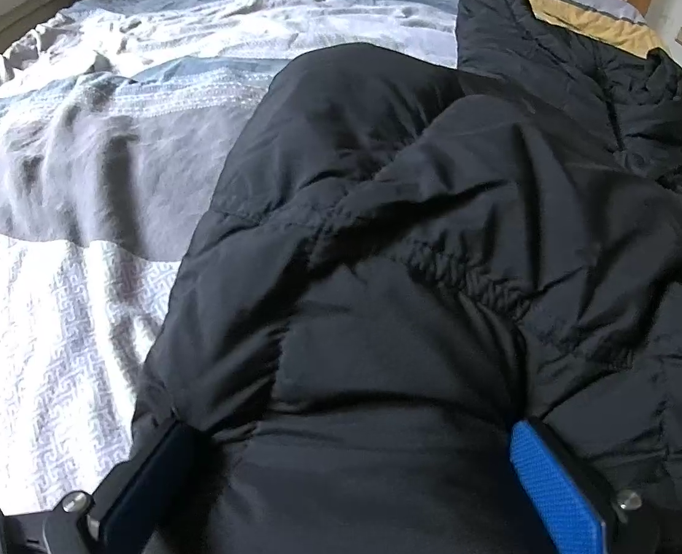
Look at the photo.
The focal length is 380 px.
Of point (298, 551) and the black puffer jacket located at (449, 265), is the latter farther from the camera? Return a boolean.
true
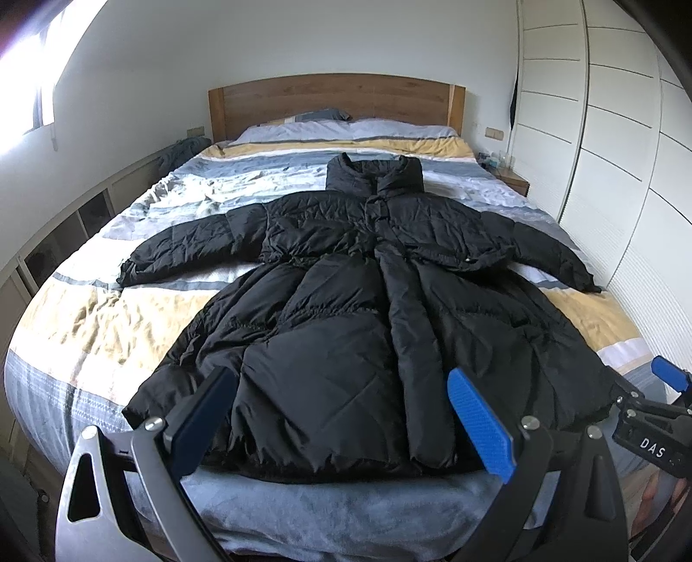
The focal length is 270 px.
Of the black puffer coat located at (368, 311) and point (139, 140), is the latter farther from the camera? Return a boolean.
true
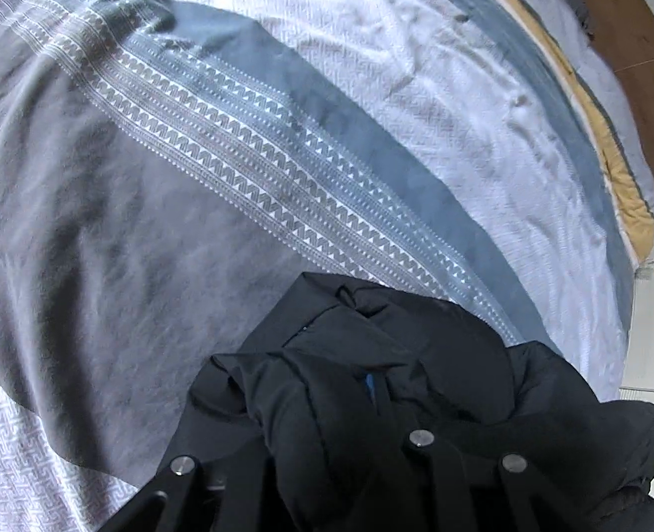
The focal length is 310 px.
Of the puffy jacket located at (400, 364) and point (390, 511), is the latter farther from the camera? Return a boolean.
false
